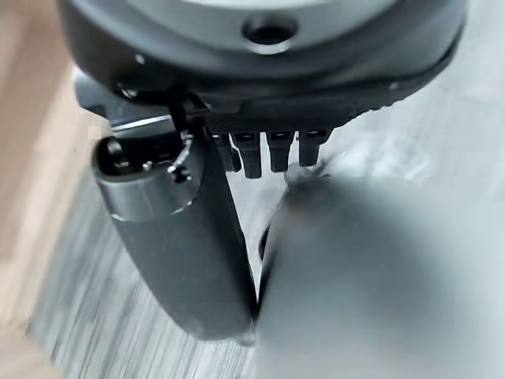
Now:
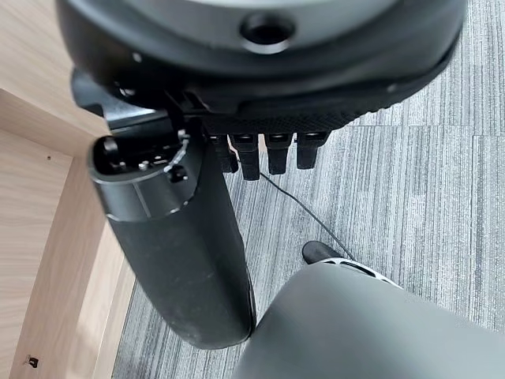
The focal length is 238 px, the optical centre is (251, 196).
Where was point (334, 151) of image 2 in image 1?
hidden
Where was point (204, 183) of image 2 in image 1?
on the gripper
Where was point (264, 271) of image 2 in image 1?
hidden
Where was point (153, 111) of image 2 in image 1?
moved
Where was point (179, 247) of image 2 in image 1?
on the gripper
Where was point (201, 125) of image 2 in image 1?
on the gripper
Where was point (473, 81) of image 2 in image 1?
hidden
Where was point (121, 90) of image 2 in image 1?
on the gripper
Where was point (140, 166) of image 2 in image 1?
on the gripper
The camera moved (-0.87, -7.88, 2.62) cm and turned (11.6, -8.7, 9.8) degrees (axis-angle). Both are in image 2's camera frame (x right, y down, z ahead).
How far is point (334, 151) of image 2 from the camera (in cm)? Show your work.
In image 1: hidden, so can't triangulate
Depth ≈ 58.3 cm
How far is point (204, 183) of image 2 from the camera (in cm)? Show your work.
In image 1: it moves with the camera, so can't triangulate
Depth ≈ 6.4 cm
